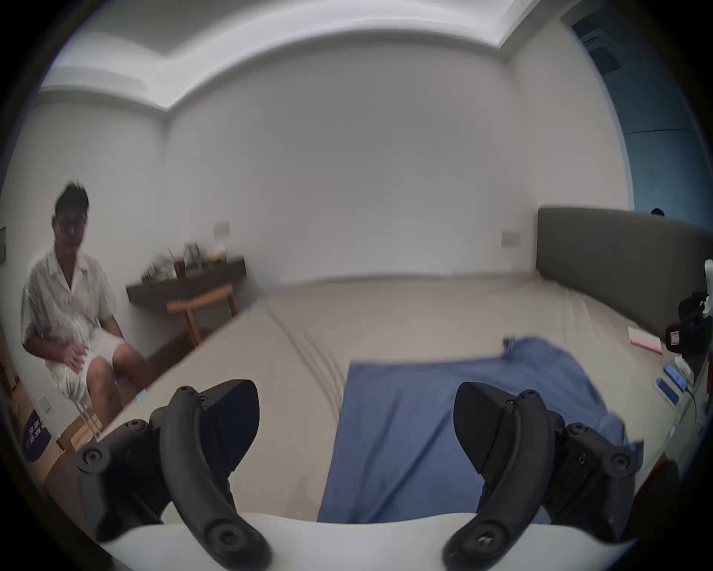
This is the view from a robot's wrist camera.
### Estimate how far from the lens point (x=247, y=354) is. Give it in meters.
0.718 m from the camera.

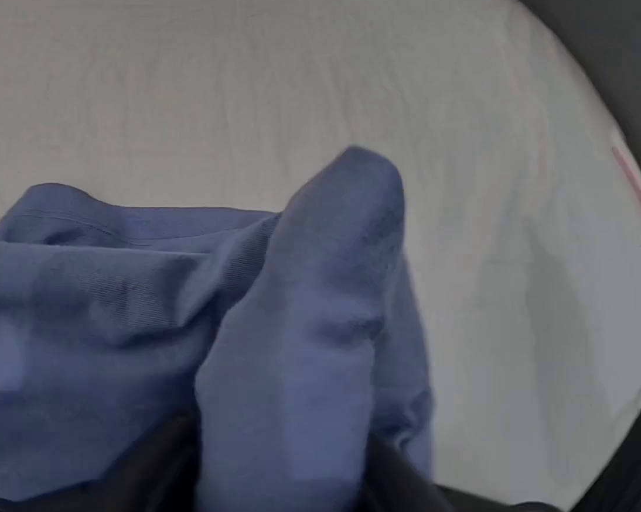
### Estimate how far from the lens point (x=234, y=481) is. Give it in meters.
0.062 m from the camera.

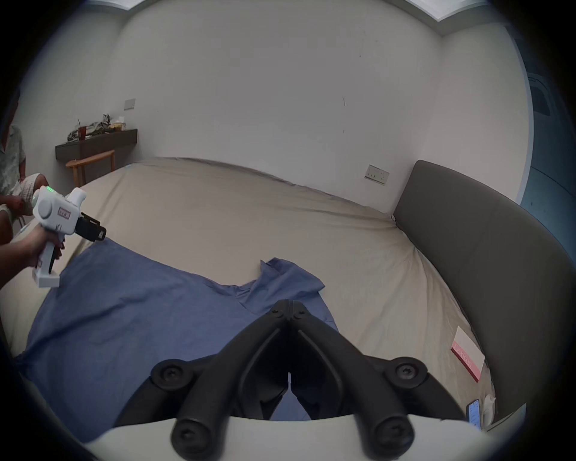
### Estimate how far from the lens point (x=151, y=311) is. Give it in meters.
0.232 m from the camera.

